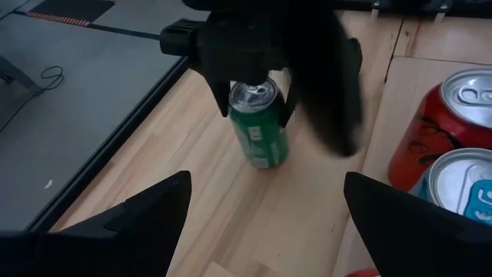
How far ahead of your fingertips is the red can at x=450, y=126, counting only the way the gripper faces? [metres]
0.058 m
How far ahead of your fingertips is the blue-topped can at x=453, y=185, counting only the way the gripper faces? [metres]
0.012 m
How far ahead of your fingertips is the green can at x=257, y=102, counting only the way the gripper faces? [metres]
0.163 m
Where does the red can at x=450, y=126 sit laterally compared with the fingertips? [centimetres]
12.2 cm right
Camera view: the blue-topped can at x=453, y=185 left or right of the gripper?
Right
